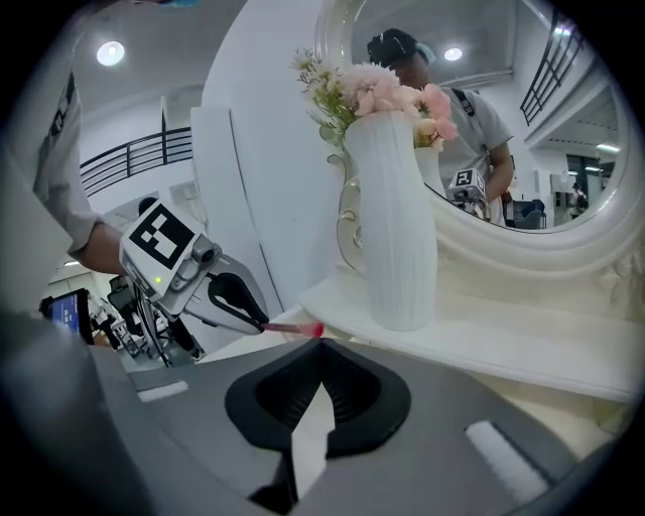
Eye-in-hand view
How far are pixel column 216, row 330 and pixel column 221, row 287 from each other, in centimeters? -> 85.2 centimeters.
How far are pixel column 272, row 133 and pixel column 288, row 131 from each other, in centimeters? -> 11.6 centimeters.
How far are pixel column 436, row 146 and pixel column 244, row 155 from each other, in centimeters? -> 89.9 centimeters.
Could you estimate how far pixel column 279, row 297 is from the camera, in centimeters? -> 102.3 centimeters.
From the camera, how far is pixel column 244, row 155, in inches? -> 27.4 inches.
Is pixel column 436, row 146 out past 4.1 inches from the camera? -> Yes.
